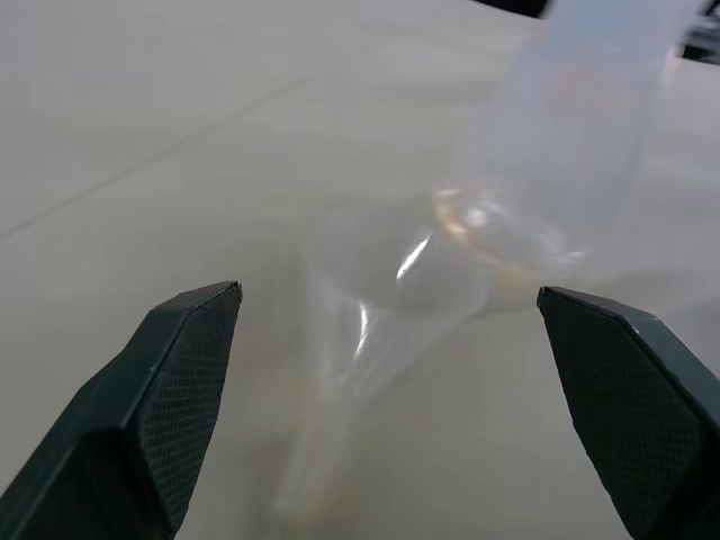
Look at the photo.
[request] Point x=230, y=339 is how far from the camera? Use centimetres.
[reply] Approximately 9.5 centimetres.
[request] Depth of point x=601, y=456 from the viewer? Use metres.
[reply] That's 0.076 metres.
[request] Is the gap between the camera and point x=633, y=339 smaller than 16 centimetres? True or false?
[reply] True.
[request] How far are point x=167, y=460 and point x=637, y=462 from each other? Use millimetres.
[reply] That's roughly 71 millimetres.
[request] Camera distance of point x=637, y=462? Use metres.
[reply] Looks like 0.068 metres.
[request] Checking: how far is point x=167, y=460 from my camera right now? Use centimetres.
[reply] Around 6.3 centimetres.
